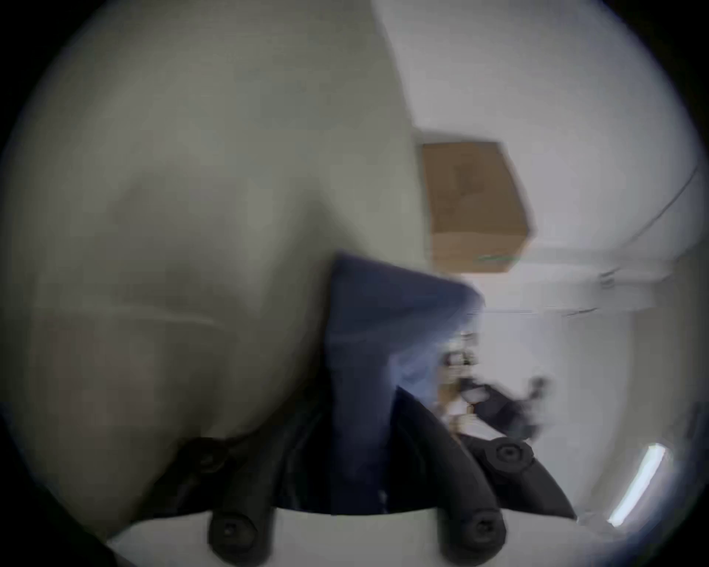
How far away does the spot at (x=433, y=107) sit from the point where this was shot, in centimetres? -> 73.6
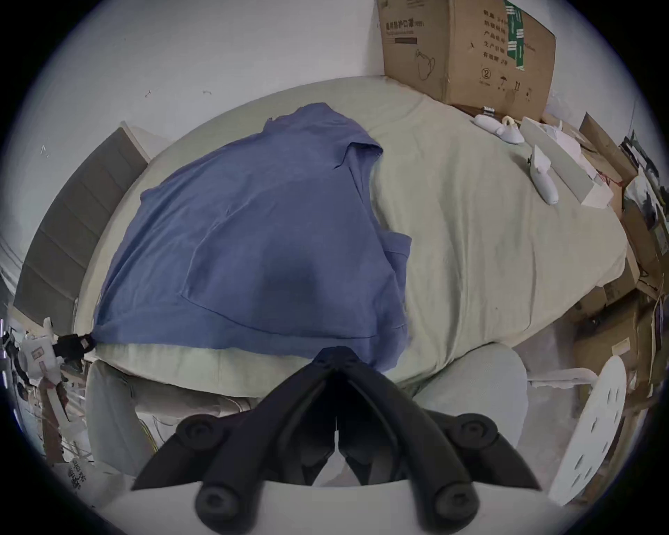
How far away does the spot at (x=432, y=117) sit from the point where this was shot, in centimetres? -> 33.6
